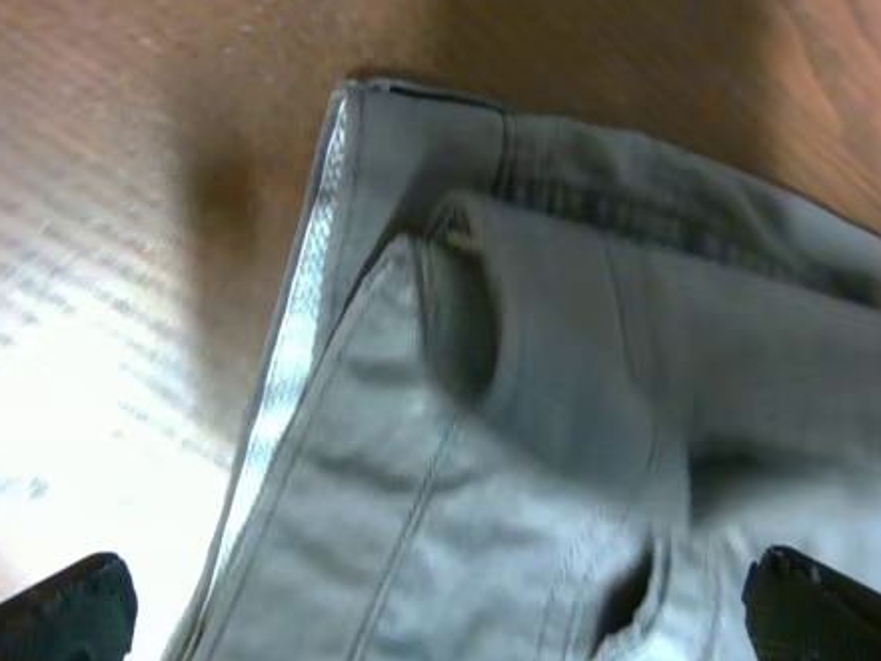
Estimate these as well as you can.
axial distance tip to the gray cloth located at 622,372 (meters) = 0.09
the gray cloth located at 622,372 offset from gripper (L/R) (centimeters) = 5 to the right
